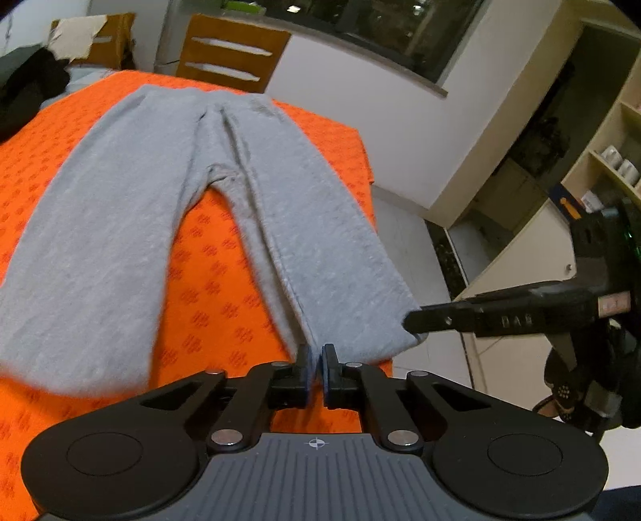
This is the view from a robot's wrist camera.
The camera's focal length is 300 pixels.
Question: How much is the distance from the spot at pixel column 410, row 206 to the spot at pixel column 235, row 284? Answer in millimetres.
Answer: approximately 2083 millimeters

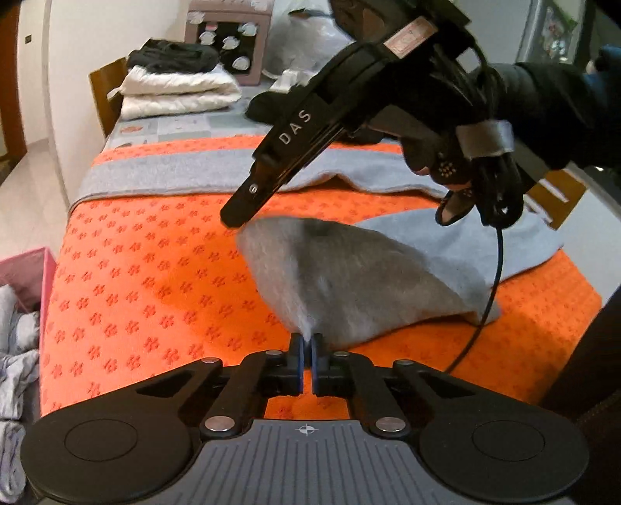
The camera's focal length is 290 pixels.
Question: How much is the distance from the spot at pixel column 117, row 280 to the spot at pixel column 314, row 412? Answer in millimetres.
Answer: approximately 195 millimeters

